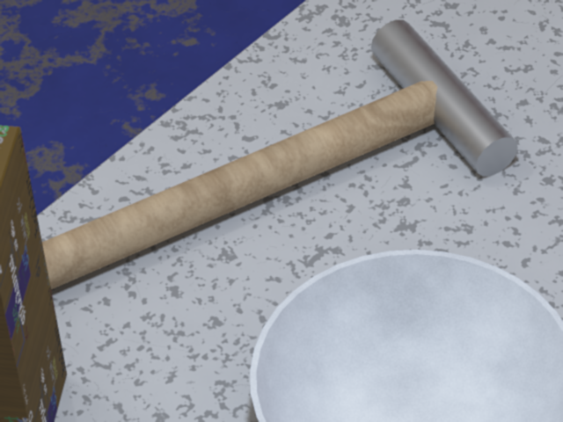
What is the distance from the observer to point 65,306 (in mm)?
1067

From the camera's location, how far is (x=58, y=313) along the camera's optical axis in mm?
1064

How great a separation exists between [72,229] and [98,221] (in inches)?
1.38

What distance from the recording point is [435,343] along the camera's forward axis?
1030 mm

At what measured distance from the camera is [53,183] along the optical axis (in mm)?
2168

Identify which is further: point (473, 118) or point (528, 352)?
point (473, 118)

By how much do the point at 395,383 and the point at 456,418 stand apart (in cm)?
3.6

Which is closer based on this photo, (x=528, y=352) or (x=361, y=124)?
(x=528, y=352)

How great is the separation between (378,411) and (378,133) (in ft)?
0.582

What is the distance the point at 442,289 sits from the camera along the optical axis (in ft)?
3.379

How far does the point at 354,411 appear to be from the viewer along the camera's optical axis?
1.008 metres

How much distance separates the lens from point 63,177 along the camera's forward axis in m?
2.174

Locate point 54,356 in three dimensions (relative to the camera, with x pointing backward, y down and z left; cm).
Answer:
(-100.6, 7.1, 11.1)

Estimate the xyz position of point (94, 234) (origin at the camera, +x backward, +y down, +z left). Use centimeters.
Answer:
(-106.6, 1.2, 9.7)

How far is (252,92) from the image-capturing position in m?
1.169

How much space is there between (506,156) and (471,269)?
0.364 ft

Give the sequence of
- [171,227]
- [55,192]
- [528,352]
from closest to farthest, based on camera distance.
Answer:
[528,352], [171,227], [55,192]

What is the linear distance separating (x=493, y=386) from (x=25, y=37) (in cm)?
139.8

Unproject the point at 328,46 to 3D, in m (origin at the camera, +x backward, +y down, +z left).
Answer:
(-1.192, -0.096, -0.027)

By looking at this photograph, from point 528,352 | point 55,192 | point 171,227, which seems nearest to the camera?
point 528,352

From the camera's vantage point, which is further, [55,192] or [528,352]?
[55,192]

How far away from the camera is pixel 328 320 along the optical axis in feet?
3.359

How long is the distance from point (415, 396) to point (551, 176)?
17.1cm
